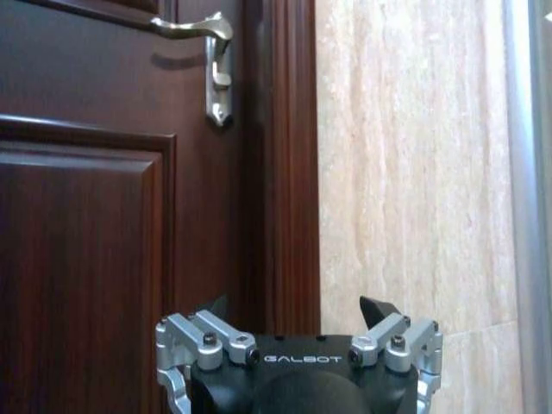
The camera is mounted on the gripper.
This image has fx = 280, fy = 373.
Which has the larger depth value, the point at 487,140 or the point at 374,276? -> the point at 487,140
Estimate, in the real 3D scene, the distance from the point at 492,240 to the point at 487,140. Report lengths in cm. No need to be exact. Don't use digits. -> fifteen centimetres
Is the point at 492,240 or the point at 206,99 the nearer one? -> the point at 206,99
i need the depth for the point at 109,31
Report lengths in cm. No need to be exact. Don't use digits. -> forty-two centimetres
